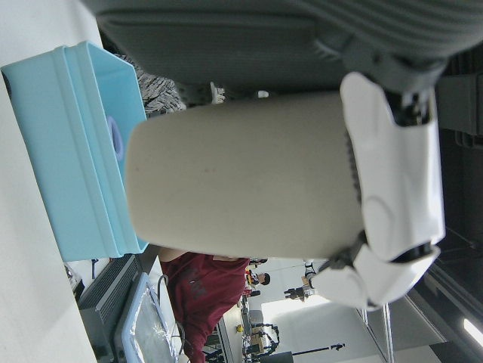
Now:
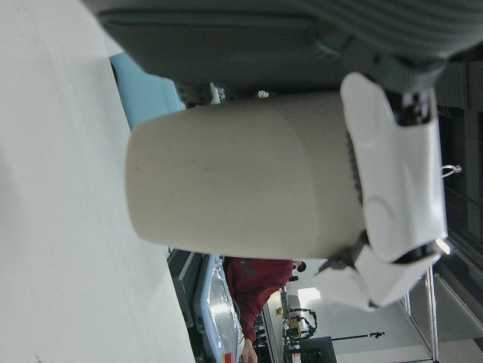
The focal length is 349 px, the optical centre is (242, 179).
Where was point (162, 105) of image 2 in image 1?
[62, 118]
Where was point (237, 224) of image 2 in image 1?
moved
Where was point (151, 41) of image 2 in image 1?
on the gripper
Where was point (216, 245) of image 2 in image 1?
moved
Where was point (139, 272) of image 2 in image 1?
[26, 309]
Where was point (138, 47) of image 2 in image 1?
on the gripper
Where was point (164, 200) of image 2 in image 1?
moved
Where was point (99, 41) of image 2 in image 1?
out of view
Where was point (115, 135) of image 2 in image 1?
out of view
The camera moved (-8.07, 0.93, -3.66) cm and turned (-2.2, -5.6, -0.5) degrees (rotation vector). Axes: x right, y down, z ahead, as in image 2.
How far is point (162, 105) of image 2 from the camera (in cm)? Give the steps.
Same point in image 1: (62, 118)
Lens distortion: small
With the camera's turn undone = (62, 118) rotated by (2.2, 5.6, 0.5) degrees = (103, 106)
Shift in x = 103 − 162 = -59 px
Pixels from centre = 103 − 242 = -139 px
Depth = (focal length × move right − pixels from centre × move ahead) / shift = (349 × (-8.07) − (-139) × (-3.66)) / (-59) = (-2816.43 − 508.74) / (-59) = -3325.17 / (-59) = 56.4 cm
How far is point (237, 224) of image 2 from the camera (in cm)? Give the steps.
Same point in image 1: it moved, so can't triangulate
Depth ≈ 11.5 cm
